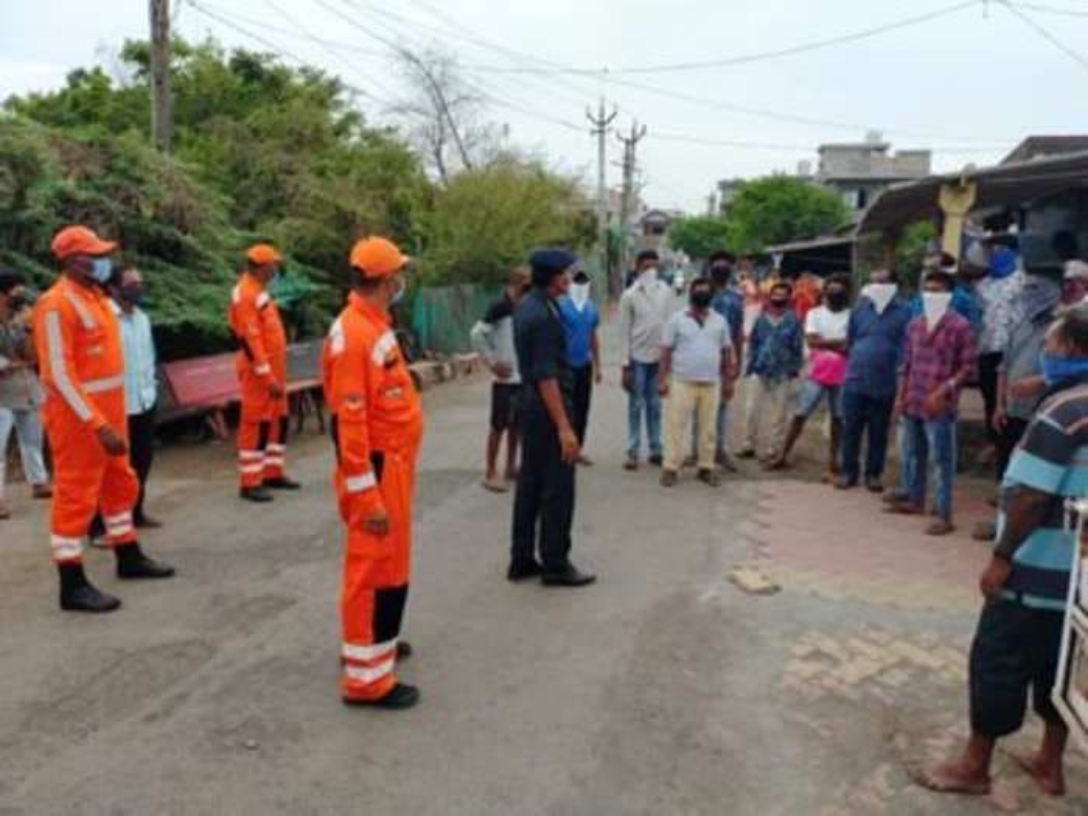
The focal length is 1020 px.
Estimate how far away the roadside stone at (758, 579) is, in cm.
577.7
